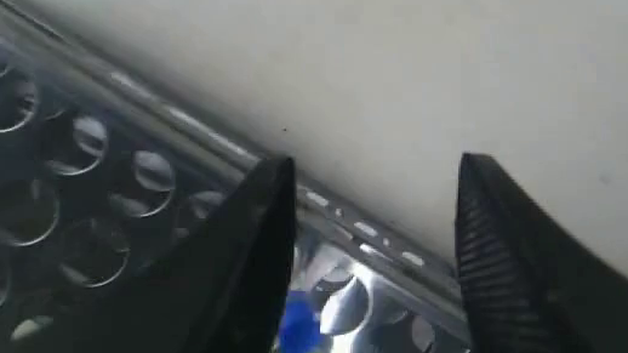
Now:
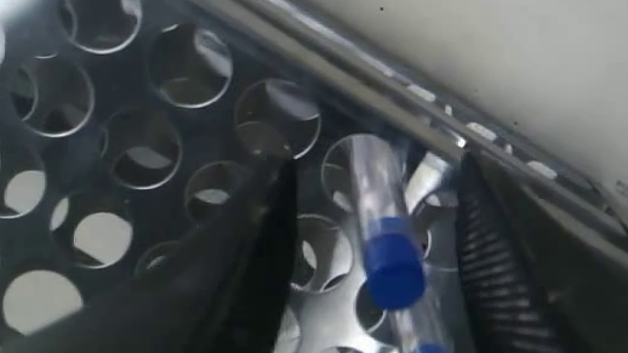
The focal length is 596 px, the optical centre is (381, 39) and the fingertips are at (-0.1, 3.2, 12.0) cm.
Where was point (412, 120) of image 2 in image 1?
[312, 219]
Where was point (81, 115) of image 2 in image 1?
[47, 226]
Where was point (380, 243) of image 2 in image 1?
[290, 308]
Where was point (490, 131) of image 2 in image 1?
[371, 229]
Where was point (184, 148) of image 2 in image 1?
[130, 252]
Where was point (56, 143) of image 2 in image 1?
[23, 250]
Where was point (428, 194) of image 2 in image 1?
[323, 275]
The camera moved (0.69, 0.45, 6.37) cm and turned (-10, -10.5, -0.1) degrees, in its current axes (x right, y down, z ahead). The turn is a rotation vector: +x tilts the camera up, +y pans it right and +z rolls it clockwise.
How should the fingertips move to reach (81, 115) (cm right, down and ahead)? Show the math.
Match in image 1: (47, 226)
Lens distortion: small
With the camera's turn undone = (47, 226) rotated by (10, 10.5, 0.1) degrees = (187, 106)
Disparity in x = 187 - 81 = 106 px
Pixels from centre = 187 - 381 = -194 px
Depth = (focal length × move right - pixels from centre × move ahead) / disparity = (596 × 0.69 - (-194) × 6.37) / 106 = (411.24 - (-1235.78)) / 106 = 1647.02 / 106 = 15.5 cm
Right of the camera = (x - centre x) × depth / focal length = (81 - 381) × 15.5 / 596 = -7.8 cm
Down from the camera = (y - centre y) × depth / focal length = (115 - 39) × 15.5 / 596 = 2.0 cm
Offset = (right, down, depth) - fingertips = (-7.8, 2.0, 15.5) - (-0.1, 3.2, 12.0) = (-7.7, -1.2, 3.5) cm
Would closing now pinch that exact spot? no
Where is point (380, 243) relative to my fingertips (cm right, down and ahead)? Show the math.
Match in image 1: (290, 308)
Lens distortion: small
With the camera's turn undone = (290, 308) rotated by (10, 10.5, 0.1) degrees = (402, 188)
Disparity in y = 188 - 243 = -55 px
Pixels from centre = 188 - 39 = 149 px
Depth = (focal length × move down - pixels from centre × move ahead) / disparity = (596 × 0.45 - 149 × 6.37) / (-55) = (268.2 - 949.13) / (-55) = -680.93 / (-55) = 12.4 cm
Right of the camera = (x - centre x) × depth / focal length = (380 - 381) × 12.4 / 596 = 0.0 cm
Down from the camera = (y - centre y) × depth / focal length = (243 - 39) × 12.4 / 596 = 4.2 cm
Offset = (right, down, depth) - fingertips = (0.0, 4.2, 12.4) - (-0.1, 3.2, 12.0) = (0.1, 1.0, 0.4) cm
Would closing now pinch that exact spot? maybe
